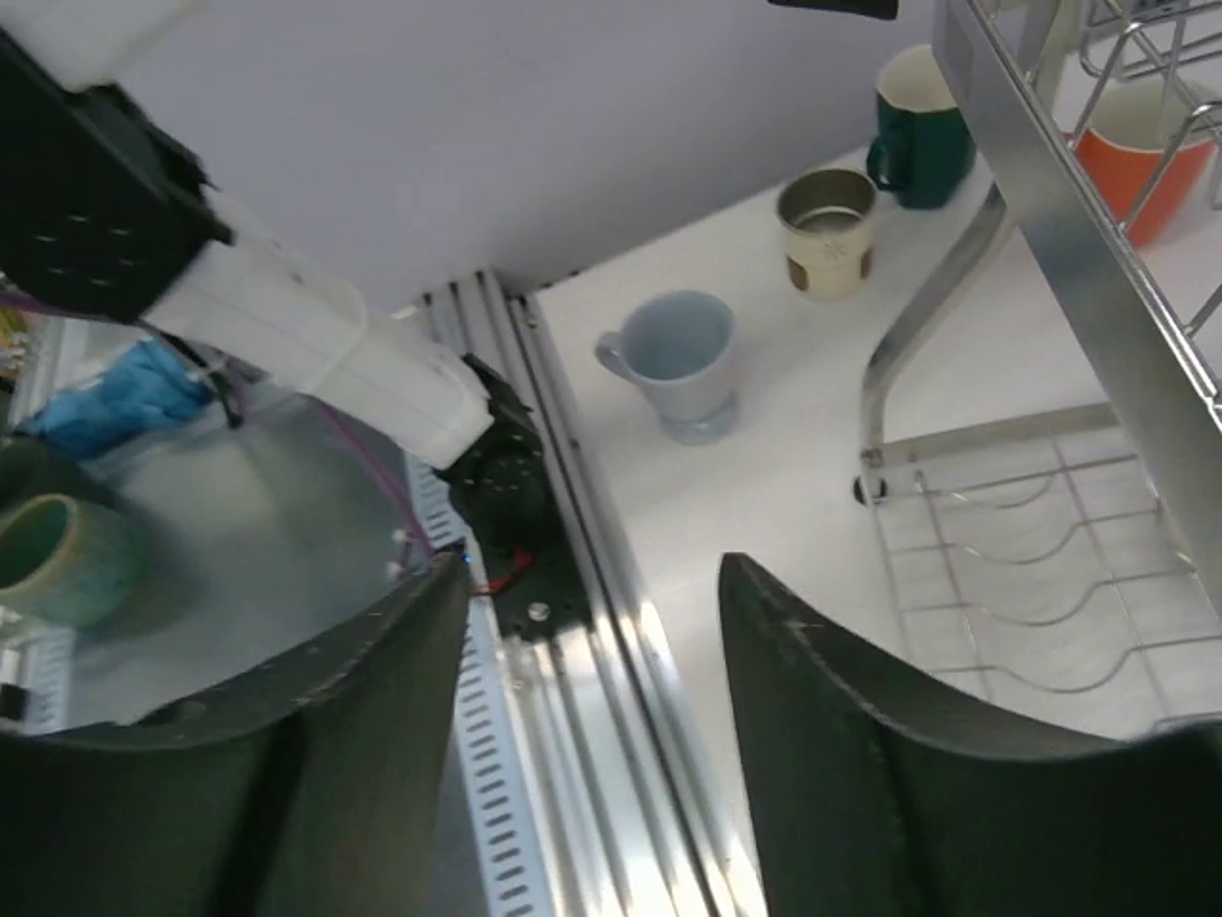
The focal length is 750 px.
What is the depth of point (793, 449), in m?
0.570
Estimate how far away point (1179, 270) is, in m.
0.558
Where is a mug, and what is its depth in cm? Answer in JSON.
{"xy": [673, 348], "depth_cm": 57.5}
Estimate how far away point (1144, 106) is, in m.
0.540
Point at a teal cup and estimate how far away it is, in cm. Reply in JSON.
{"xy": [69, 553], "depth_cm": 60.3}
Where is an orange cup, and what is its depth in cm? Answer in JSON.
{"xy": [1117, 151], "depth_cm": 50.8}
